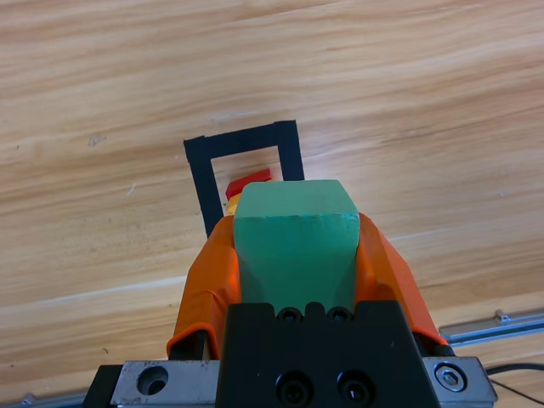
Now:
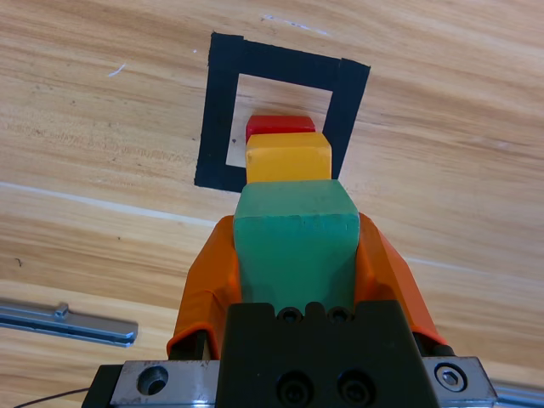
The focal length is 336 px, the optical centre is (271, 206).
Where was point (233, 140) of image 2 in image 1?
[224, 204]
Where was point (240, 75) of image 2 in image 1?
[211, 159]
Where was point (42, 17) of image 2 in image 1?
[76, 175]
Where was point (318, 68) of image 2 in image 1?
[261, 135]
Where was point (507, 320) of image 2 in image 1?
[494, 257]
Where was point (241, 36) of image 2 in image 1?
[203, 136]
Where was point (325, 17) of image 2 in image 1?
[251, 102]
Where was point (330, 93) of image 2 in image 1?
[276, 147]
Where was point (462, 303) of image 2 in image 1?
[450, 257]
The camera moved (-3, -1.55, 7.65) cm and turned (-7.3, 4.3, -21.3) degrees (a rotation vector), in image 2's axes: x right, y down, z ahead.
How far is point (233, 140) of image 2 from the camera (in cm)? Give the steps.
Match in image 1: (224, 204)
Lens distortion: small
With the camera's turn undone = (224, 204) rotated by (7.3, -4.3, 21.3) degrees = (210, 139)
Parallax in x = 210 - 233 = -23 px
Pixels from centre = 210 - 271 = -61 px
Depth = (focal length * move right - pixels from centre * move ahead) / parallax = (336 * (-3) - (-61) * 7.65) / (-23) = (-1008 - (-466.65)) / (-23) = -541.35 / (-23) = 23.5 cm
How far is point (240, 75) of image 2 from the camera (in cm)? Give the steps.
Match in image 1: (211, 159)
Lens distortion: small
With the camera's turn undone = (211, 159) rotated by (7.3, -4.3, 21.3) degrees = (213, 90)
Parallax in x = 213 - 240 = -27 px
Pixels from centre = 213 - 271 = -58 px
Depth = (focal length * move right - pixels from centre * move ahead) / parallax = (336 * (-3) - (-58) * 7.65) / (-27) = (-1008 - (-443.7)) / (-27) = -564.3 / (-27) = 20.9 cm
